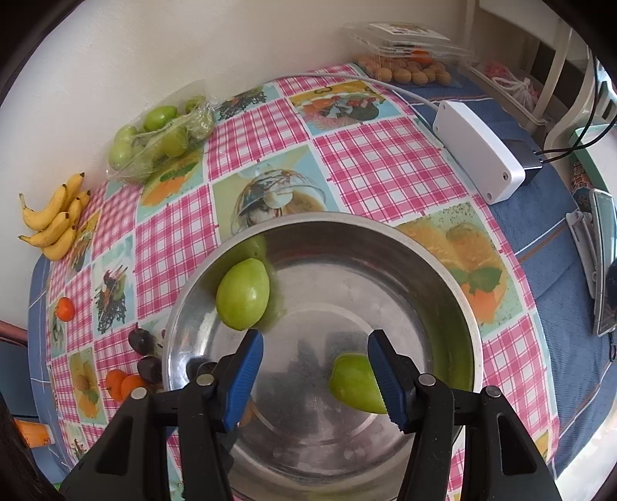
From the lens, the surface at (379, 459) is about 5 in away.
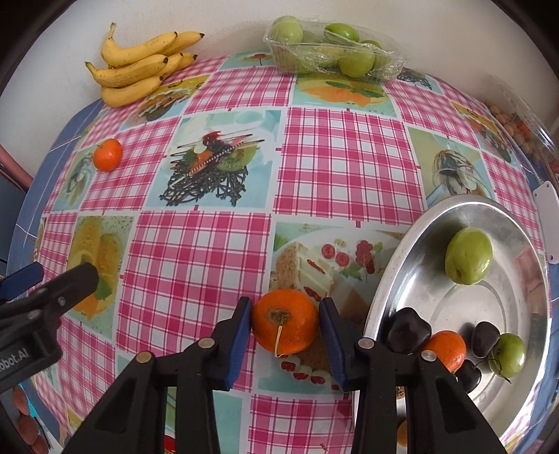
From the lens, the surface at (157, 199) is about 6 in away.
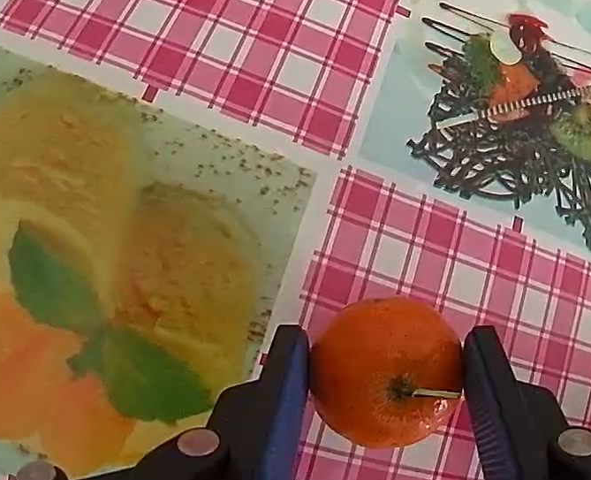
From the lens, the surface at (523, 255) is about 7 in away.
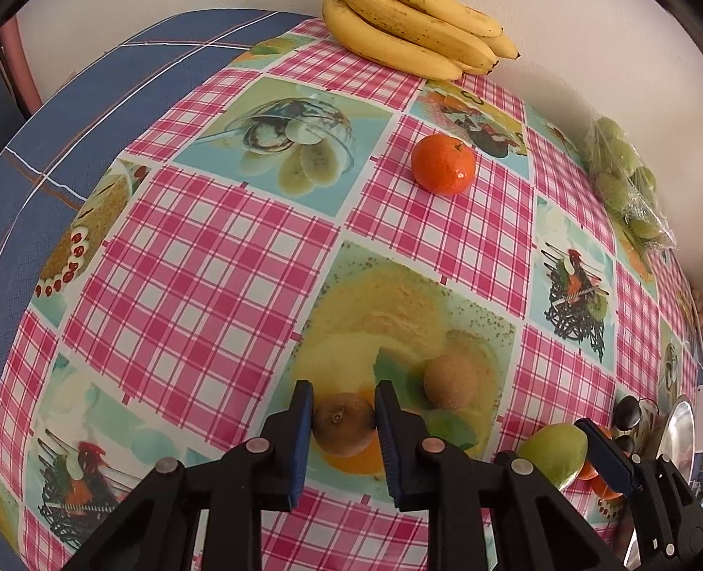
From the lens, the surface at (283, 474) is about 3 in away.
